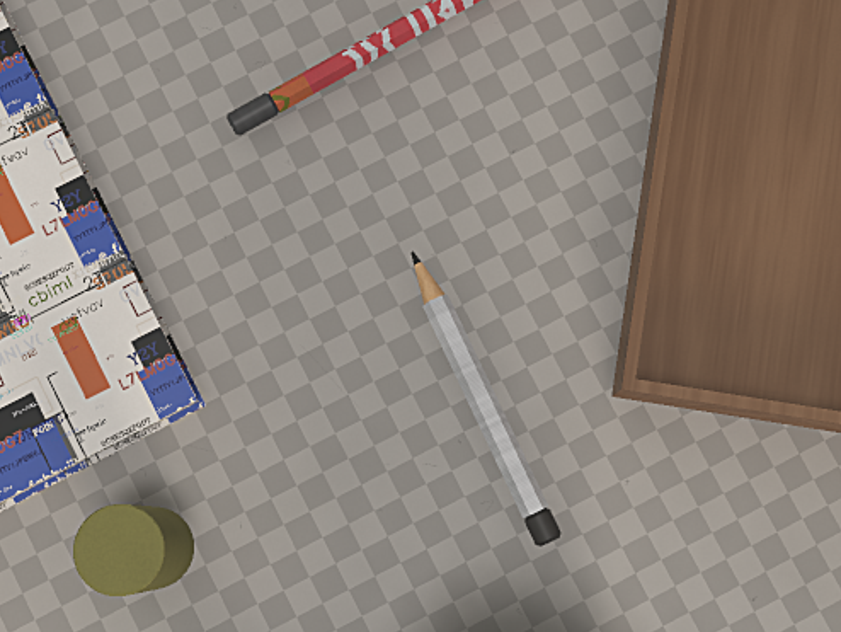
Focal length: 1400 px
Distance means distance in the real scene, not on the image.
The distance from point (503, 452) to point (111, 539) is 4.5 inches.
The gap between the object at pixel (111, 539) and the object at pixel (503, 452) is 3.5 inches.
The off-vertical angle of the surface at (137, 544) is 90°.
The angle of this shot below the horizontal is 81°.
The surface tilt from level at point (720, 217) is 0°.
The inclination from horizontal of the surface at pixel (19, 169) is 0°.
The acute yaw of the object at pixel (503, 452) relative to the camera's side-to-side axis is 65°.
